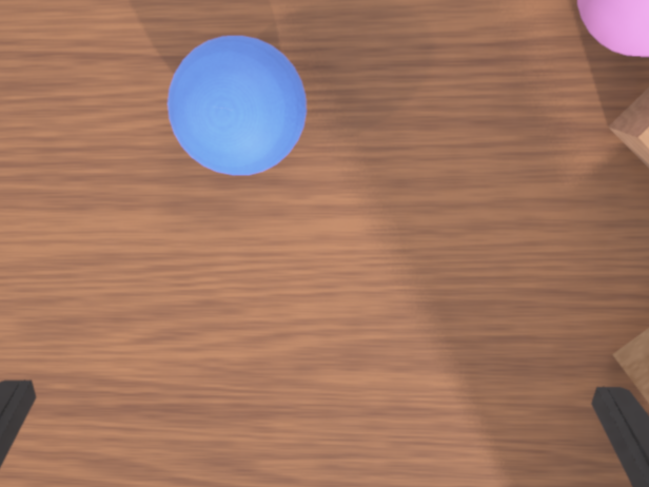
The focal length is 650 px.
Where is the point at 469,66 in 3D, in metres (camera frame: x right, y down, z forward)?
(0.048, -0.059, 0.217)

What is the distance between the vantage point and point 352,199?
233mm

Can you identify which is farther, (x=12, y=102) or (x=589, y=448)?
(x=589, y=448)

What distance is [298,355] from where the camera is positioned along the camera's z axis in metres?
0.253

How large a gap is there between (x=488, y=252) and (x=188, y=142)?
11.2 centimetres

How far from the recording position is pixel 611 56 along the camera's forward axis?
0.696 ft

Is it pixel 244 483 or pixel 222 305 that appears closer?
pixel 222 305

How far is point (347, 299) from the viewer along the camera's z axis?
0.802 ft

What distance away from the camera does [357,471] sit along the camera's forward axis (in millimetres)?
266

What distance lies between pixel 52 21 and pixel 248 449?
0.579 feet

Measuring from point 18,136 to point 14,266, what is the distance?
0.050m

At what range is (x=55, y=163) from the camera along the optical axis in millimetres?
238

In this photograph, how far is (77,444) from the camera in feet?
0.895

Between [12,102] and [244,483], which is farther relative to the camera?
[244,483]

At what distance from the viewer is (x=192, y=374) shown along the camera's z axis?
259mm

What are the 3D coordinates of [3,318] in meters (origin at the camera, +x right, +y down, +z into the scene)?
(-0.126, 0.030, 0.259)

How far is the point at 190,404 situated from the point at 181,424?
0.010m
